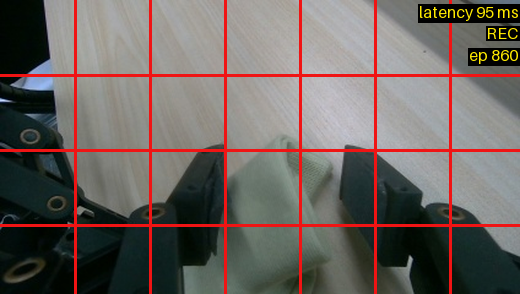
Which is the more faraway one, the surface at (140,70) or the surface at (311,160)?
surface at (140,70)
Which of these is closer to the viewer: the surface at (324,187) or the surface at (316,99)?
surface at (324,187)
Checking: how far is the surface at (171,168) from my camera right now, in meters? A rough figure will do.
0.15
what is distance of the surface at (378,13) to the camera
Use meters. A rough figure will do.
0.15
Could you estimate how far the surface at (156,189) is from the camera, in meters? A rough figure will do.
0.15
